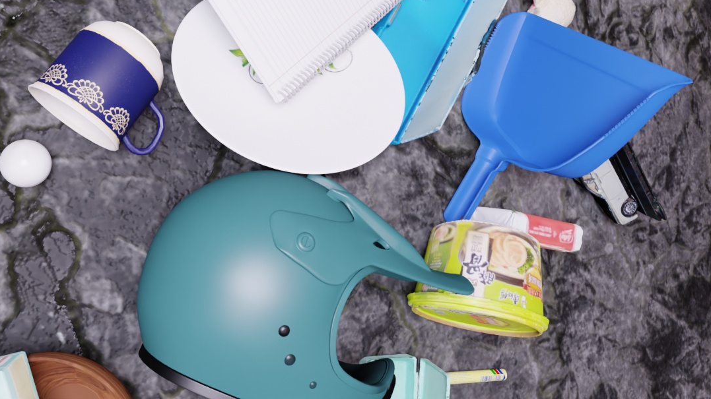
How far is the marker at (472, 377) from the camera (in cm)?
71.8
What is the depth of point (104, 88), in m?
0.482
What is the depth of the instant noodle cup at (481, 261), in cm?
65.9
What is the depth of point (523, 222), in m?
0.709
